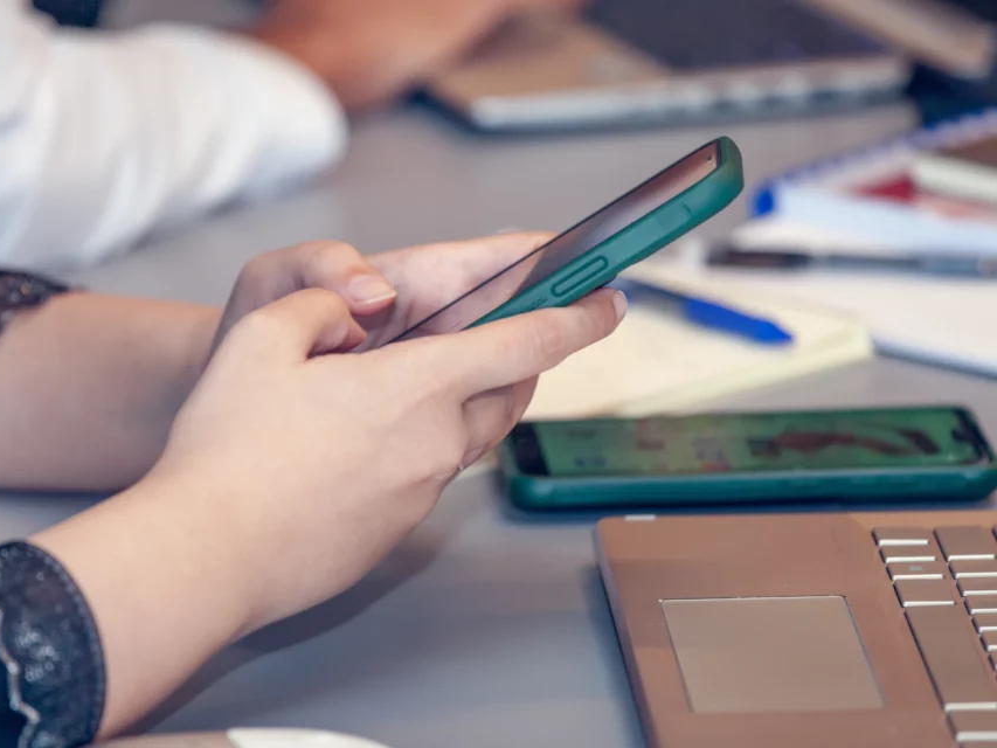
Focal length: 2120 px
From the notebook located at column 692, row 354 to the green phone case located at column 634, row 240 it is 8 inches.
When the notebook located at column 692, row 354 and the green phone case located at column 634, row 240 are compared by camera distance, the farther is the notebook.
